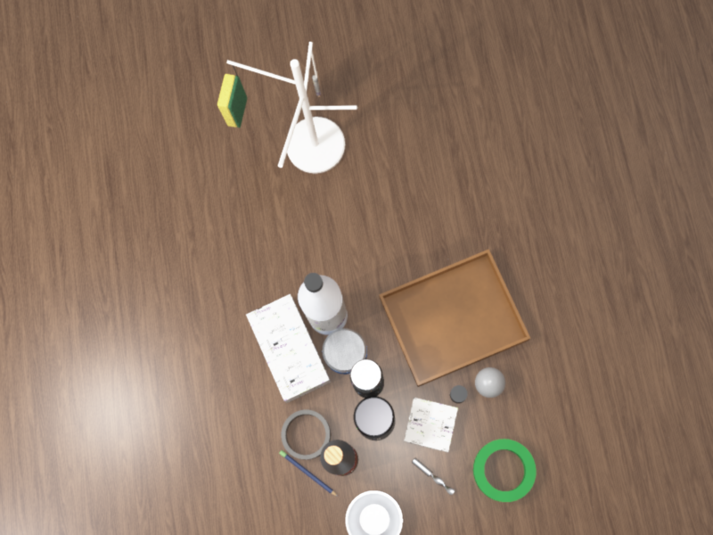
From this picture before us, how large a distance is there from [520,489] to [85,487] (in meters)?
0.819

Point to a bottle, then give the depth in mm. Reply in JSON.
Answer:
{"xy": [339, 457], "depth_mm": 1479}

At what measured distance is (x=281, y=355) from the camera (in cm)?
171.6

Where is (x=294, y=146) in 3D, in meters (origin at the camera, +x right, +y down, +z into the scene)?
(-0.127, -0.247, 1.845)

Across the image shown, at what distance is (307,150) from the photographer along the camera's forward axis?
184.2cm

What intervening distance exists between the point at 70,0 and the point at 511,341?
1192mm

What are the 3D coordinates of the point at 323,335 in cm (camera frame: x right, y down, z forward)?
(-6.5, 13.3, 176.3)

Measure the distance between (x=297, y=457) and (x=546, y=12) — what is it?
41.40 inches

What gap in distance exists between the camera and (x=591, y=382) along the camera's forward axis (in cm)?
171.5

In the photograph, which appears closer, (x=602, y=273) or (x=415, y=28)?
(x=602, y=273)

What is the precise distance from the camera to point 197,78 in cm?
190.8

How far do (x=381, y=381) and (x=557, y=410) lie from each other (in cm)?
35.1

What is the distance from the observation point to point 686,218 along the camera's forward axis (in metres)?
1.781

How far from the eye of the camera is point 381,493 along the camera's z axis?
165.2cm

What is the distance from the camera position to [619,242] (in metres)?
1.777

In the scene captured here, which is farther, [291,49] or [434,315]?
[291,49]

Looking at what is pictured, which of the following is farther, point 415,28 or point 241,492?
point 415,28

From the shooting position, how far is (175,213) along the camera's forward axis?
6.033 ft
